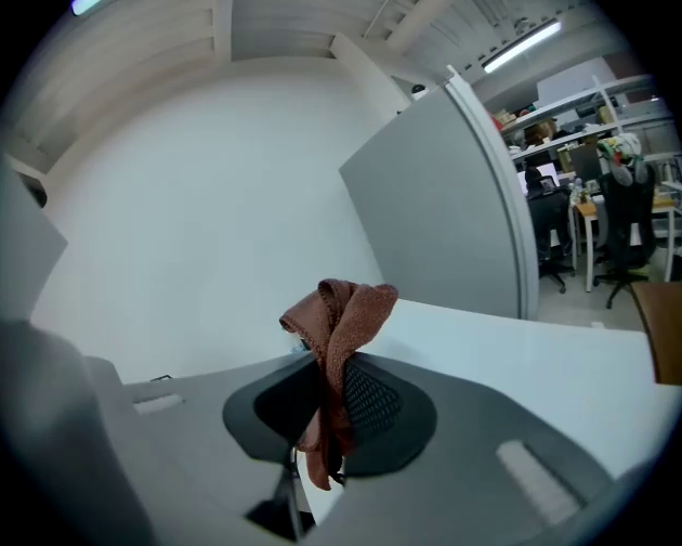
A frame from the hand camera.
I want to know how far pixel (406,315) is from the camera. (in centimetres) 31.4 cm
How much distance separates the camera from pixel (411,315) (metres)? 0.304 m
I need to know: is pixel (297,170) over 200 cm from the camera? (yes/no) no
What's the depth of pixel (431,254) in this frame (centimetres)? 51.1 cm
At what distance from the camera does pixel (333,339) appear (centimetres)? 9.4 cm
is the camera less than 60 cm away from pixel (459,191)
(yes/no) yes
